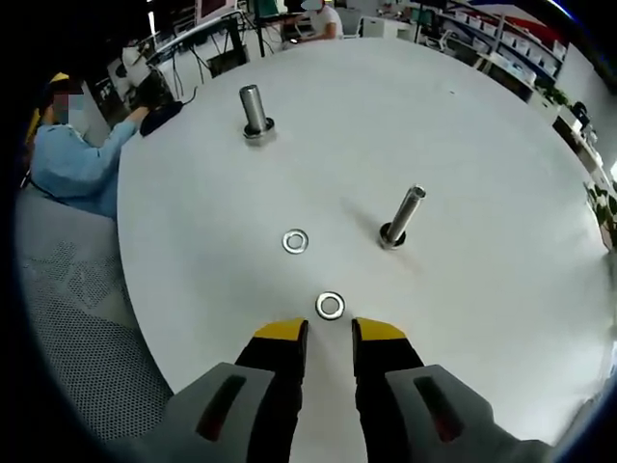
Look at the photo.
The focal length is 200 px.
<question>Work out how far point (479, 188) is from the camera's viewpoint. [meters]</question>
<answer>0.169 metres</answer>
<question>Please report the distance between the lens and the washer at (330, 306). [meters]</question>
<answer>0.128 metres</answer>
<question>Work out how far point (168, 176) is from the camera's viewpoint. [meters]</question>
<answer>0.197 metres</answer>
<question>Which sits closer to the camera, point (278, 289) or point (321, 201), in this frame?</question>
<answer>point (278, 289)</answer>
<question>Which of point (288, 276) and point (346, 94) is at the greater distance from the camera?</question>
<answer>point (346, 94)</answer>
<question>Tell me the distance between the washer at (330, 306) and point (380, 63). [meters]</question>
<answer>0.510 metres</answer>
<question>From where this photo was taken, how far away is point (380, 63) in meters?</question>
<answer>0.347 metres</answer>
